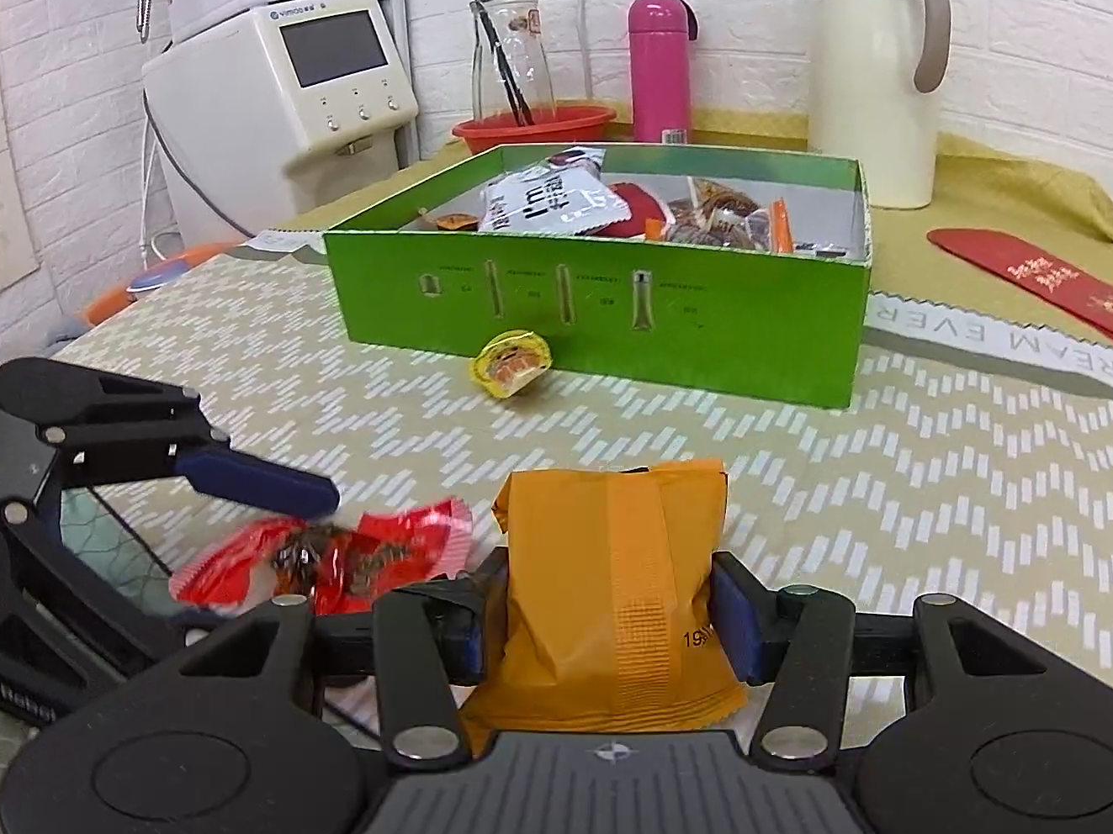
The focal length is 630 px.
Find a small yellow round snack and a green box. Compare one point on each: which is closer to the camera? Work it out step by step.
Small yellow round snack: pixel (511, 359), depth ≈ 28.3 cm
Green box: pixel (764, 324), depth ≈ 25.3 cm
Comparison: 25.3 < 28.3
Closer to the camera: green box
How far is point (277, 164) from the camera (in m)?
0.69
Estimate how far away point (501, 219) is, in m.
0.29
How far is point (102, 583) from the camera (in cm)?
10.7
